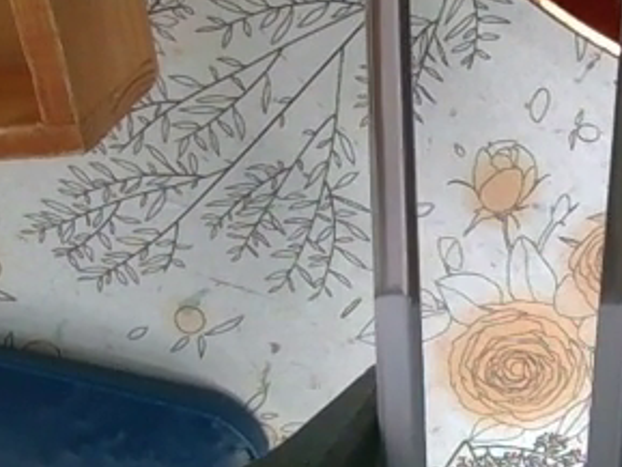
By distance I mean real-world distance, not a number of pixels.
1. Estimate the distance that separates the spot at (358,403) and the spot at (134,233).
13.5cm
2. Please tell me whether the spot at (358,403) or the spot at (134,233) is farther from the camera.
The spot at (134,233)
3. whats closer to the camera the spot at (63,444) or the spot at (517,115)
The spot at (517,115)
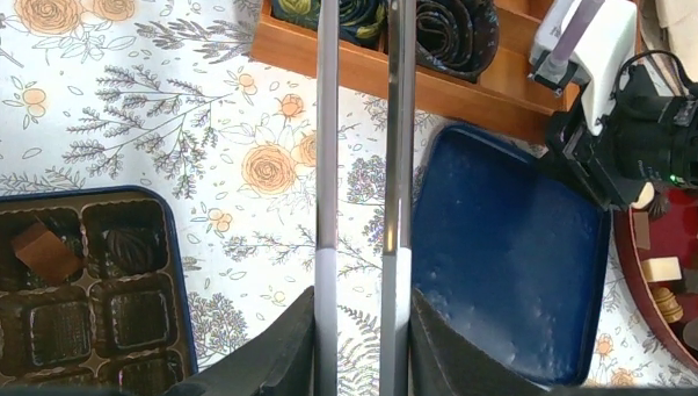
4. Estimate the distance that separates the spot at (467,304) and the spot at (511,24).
24.8cm
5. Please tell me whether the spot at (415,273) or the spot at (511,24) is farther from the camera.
The spot at (511,24)
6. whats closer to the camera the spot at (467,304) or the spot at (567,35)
The spot at (567,35)
